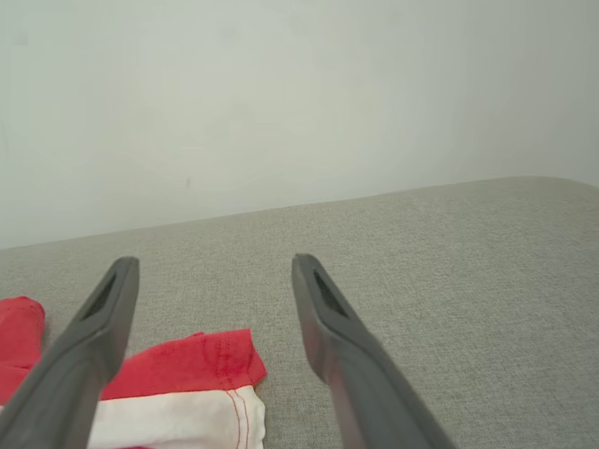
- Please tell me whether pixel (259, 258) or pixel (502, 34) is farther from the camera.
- Pixel (502, 34).
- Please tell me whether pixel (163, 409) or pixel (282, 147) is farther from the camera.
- Pixel (282, 147).
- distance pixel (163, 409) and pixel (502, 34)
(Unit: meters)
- 0.612 meters.
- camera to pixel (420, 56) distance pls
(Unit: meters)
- 0.567 meters.
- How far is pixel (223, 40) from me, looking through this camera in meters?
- 0.531 meters.
